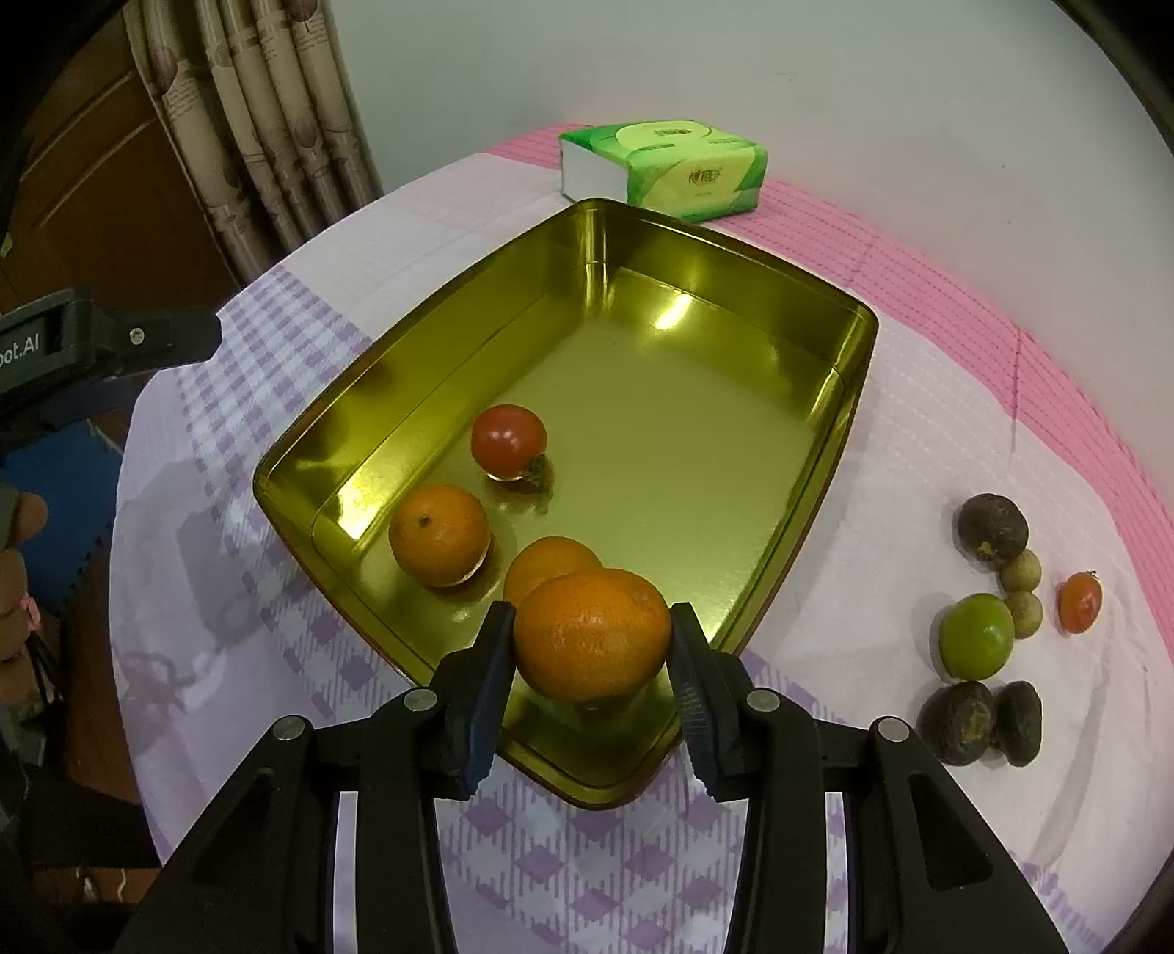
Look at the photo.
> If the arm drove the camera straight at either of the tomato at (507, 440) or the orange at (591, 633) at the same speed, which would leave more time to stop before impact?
the tomato
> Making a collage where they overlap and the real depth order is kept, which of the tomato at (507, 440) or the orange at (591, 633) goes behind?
the tomato
